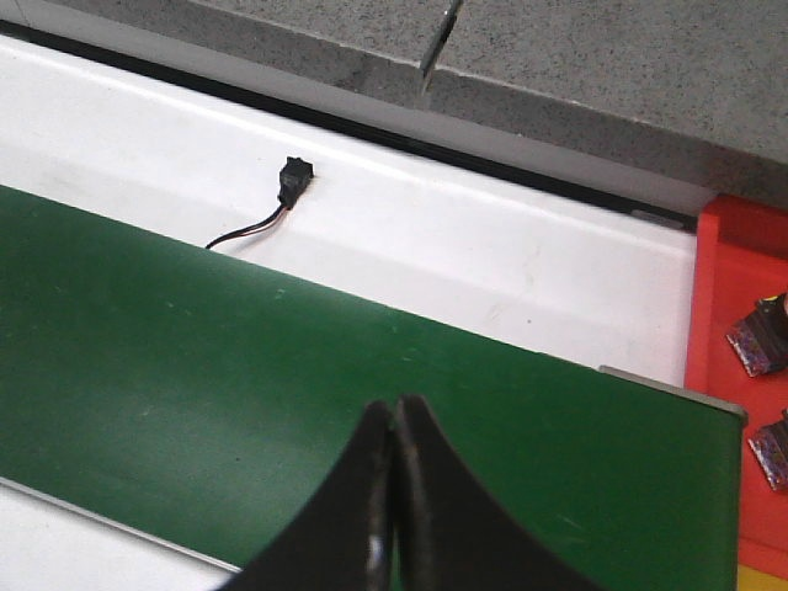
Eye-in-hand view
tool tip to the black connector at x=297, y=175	362 millimetres.
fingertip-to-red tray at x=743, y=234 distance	408 millimetres.
